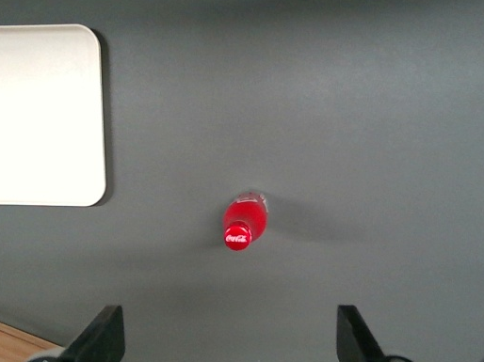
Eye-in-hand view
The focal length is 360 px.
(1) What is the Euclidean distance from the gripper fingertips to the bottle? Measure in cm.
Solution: 25.9 cm
